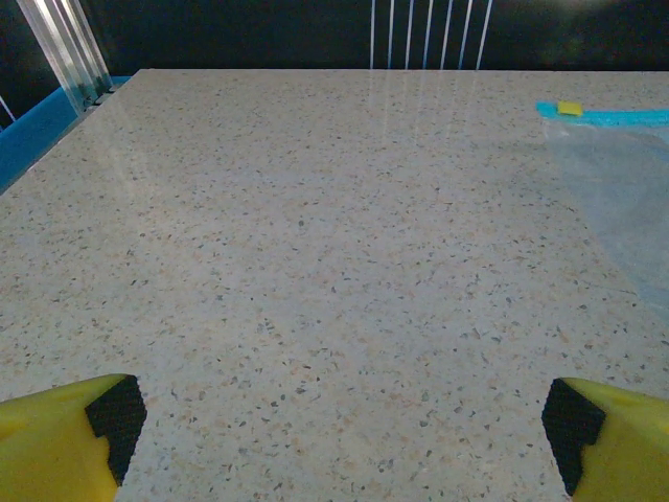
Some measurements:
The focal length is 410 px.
Between point column 45, row 30 and point column 504, row 280, the one closer to the camera is point column 504, row 280.
Point column 561, row 294 lies at roughly 8.2 inches from the camera.
Point column 549, row 457 is at a depth of 6.0 inches.
The z-distance from the camera to point column 286, row 149 is 12.4 inches.
The camera is separated from point column 170, row 130 by 13.6 inches.
Point column 464, row 62 has a depth from the camera of 16.5 inches.
A string stretched from point column 170, row 130 to point column 549, row 457 would measure 13.6 inches.
